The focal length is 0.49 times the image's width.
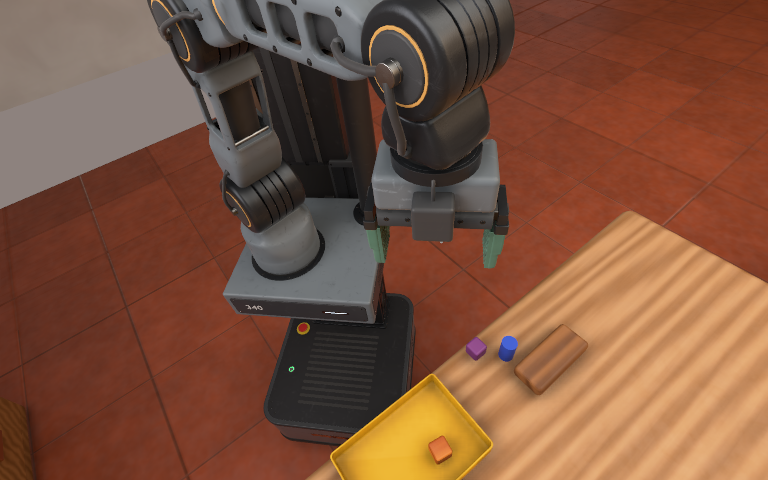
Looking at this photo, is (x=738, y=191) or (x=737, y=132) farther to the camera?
(x=737, y=132)

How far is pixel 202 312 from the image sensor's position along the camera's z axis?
180.7 cm

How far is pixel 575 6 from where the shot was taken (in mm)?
3717

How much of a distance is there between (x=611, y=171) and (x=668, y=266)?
1.559m

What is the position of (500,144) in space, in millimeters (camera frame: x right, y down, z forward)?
(727, -596, 2429)

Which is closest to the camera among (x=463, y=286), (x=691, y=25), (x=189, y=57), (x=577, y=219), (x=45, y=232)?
(x=189, y=57)

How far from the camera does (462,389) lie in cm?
70.7

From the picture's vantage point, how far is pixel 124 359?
168.4 centimetres

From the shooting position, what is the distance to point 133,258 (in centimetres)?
207.4

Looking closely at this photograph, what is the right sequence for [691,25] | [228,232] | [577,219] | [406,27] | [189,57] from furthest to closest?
[691,25] > [228,232] > [577,219] > [189,57] > [406,27]

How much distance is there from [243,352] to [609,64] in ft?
10.512

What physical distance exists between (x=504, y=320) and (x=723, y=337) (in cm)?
39.4

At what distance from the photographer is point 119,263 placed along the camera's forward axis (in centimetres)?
205.9

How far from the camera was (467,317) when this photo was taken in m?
1.666

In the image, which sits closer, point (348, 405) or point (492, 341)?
point (492, 341)

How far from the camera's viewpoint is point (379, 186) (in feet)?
0.978

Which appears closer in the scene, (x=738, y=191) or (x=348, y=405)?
(x=348, y=405)

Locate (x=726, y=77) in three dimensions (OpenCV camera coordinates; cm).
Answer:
(236.7, -112.3, 268.9)

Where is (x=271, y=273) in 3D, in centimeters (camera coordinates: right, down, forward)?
(-22.8, 6.8, 78.7)

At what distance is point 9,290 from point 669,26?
495.5cm

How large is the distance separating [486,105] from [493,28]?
60 millimetres

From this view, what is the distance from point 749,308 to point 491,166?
2.654 feet

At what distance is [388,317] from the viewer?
141.6 centimetres
